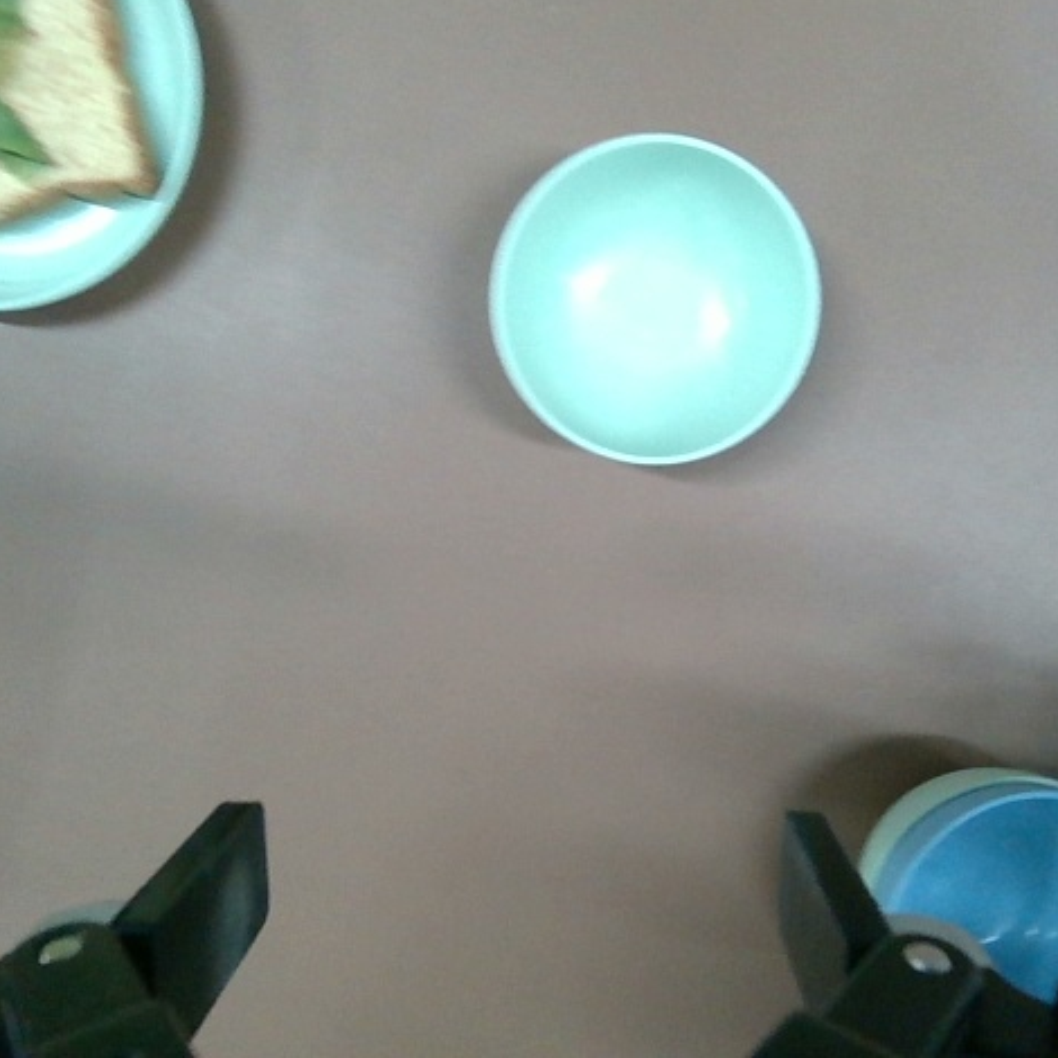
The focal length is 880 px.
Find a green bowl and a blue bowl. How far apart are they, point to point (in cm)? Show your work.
Green bowl: pixel (653, 298), depth ≈ 40.4 cm
Blue bowl: pixel (1025, 861), depth ≈ 42.8 cm
Offset in the image plane ≈ 32.9 cm
Depth offset = 42.8 - 40.4 = 2.4 cm
Total distance = √(offset in the image plane² + depth offset²) = √(32.9² + 2.4²) = 33.0 cm
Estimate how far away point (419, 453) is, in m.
0.421
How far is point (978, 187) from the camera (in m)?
0.410
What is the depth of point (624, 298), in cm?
40.4
